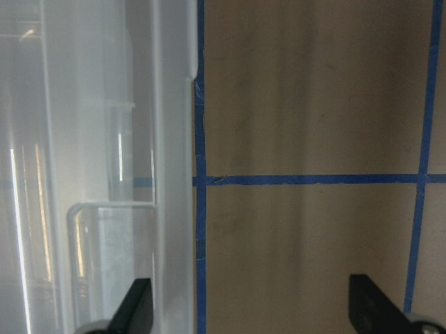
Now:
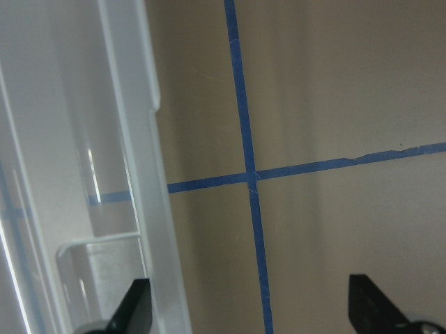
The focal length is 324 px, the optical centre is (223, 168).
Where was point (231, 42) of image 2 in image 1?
[431, 47]
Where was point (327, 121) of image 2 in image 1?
out of view
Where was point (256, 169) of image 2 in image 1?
[428, 172]
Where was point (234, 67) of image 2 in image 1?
[429, 72]
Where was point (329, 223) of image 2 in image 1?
out of view
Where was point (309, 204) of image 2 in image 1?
out of view
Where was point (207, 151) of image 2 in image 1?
[387, 148]
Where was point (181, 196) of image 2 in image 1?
[354, 188]
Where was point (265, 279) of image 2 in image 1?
[412, 280]
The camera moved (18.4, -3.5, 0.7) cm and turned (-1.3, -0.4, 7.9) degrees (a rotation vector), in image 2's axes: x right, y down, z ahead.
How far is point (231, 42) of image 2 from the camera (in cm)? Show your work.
In image 1: (431, 47)
Lens distortion: small
Corrected for the turn = (431, 47) rotated by (1.3, 0.4, -7.9) degrees = (417, 10)
Shift in x = 417 - 231 = 186 px
Pixels from centre = 417 - 223 = 194 px
Depth = (focal length × move right - pixels from centre × move ahead) / shift = (324 × 18.4 - 194 × 0.7) / 186 = (5961.6 - 135.8) / 186 = 5825.8 / 186 = 31.3 cm
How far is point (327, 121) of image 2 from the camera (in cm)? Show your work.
In image 1: out of view, so can't triangulate
Depth ≈ 33.2 cm
